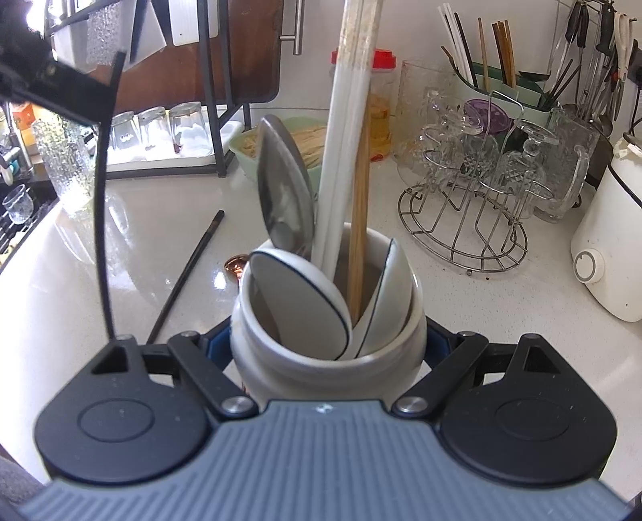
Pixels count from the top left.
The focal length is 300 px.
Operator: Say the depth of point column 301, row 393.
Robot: 3.0 inches
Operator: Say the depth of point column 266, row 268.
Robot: 3.4 inches
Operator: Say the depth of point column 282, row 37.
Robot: 13.5 inches
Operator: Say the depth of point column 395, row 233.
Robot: 12.3 inches
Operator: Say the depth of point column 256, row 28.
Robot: 13.1 inches
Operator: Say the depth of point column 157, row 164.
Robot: 15.2 inches
